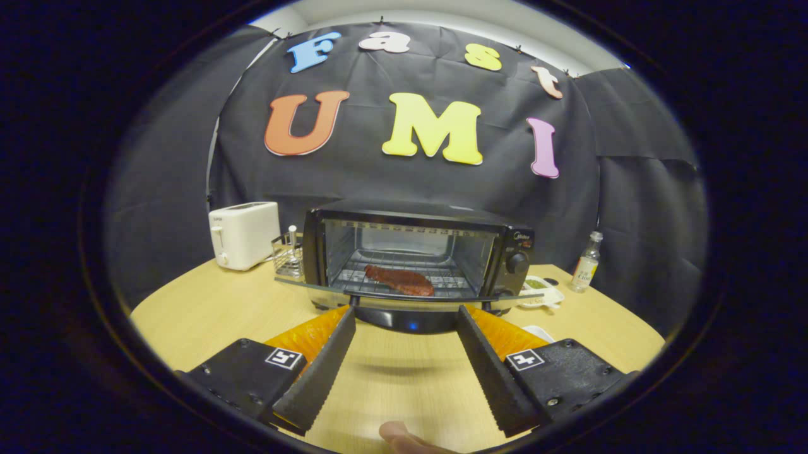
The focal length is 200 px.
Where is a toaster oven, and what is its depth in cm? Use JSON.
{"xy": [416, 259], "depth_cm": 47.4}
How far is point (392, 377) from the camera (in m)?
0.186
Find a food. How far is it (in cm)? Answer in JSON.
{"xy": [400, 279], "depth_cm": 34.3}
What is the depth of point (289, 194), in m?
0.596
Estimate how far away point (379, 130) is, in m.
0.602
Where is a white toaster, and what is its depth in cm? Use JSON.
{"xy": [244, 234], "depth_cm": 37.1}
